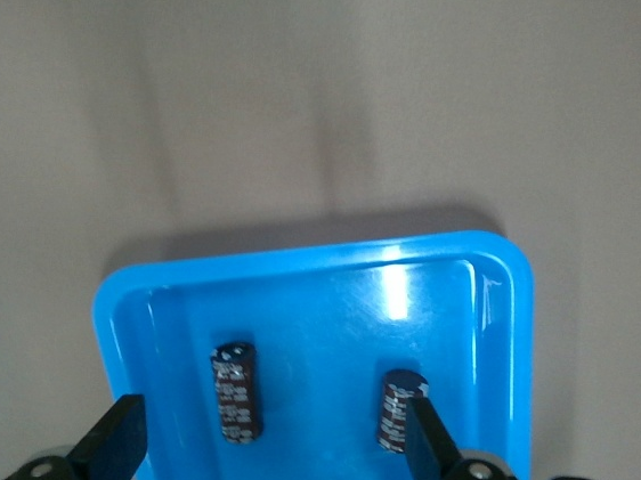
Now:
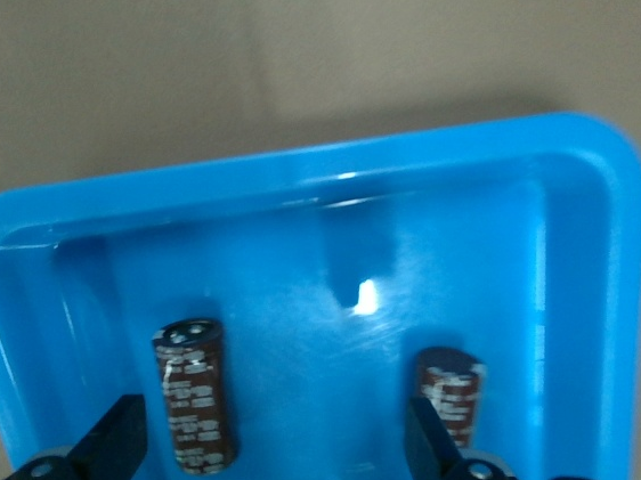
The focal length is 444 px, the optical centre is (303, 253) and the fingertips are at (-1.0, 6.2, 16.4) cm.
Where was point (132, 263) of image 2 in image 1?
[198, 305]
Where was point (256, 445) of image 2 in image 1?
[274, 427]
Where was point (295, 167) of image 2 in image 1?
[307, 257]
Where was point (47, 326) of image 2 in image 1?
[144, 343]
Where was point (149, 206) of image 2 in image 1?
[213, 280]
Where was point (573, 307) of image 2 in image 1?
[490, 348]
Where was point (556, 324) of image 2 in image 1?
[483, 358]
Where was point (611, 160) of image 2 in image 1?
[510, 262]
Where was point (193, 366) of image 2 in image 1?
[235, 375]
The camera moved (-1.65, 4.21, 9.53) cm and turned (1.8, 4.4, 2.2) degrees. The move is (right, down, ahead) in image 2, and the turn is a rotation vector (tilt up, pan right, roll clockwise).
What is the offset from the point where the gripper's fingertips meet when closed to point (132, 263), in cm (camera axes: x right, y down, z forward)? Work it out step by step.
Same point in image 1: (198, 305)
Lens distortion: small
Without the rotation = (198, 305) rotated by (-1.8, -4.4, -2.2) degrees = (163, 325)
Disparity in y = 325 - 263 = 62 px
Pixels from centre = 325 - 253 = 72 px
Depth = (focal length * move down - pixels from centre * move ahead) / disparity = (444 * 4.21 - 72 * 9.53) / 62 = (1869.24 - 686.16) / 62 = 1183.08 / 62 = 19.1 cm
Right of the camera = (x - centre x) * depth / focal length = (132 - 303) * 19.1 / 444 = -7.4 cm
Down from the camera = (y - centre y) * depth / focal length = (263 - 253) * 19.1 / 444 = 0.4 cm
From the fingertips = (right, down, depth) - fingertips = (-7.4, 0.4, 19.1) - (-1.0, 6.2, 16.4) = (-6.4, -5.8, 2.7) cm
Between the fingers? no
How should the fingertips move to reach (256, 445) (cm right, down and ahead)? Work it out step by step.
Same point in image 1: (274, 427)
Lens distortion: small, but there's too little parallax to triangulate reliably
Depth ~ 21.7 cm
Right of the camera = (x - centre x) * depth / focal length = (256 - 303) * 21.7 / 444 = -2.3 cm
Down from the camera = (y - centre y) * depth / focal length = (445 - 253) * 21.7 / 444 = 9.4 cm
From the fingertips = (right, down, depth) - fingertips = (-2.3, 9.4, 21.7) - (-1.0, 6.2, 16.4) = (-1.3, 3.2, 5.3) cm
Between the fingers? no
